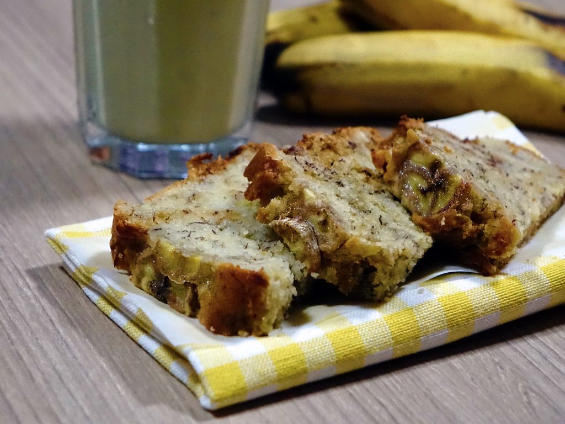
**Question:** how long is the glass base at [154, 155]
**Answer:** 5.9 centimeters

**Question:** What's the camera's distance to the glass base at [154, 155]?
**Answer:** 40.9 centimeters

